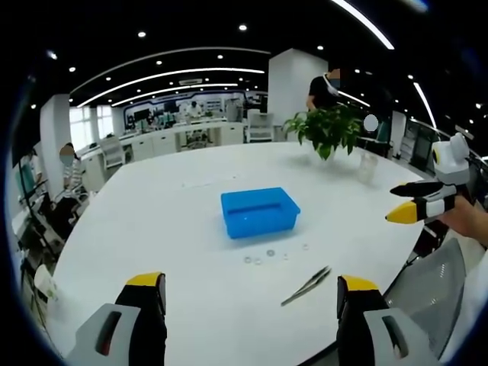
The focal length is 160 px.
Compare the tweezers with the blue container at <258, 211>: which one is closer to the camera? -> tweezers
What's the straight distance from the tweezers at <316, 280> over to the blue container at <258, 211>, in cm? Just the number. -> 23.3
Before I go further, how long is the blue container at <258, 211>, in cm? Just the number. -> 18.7
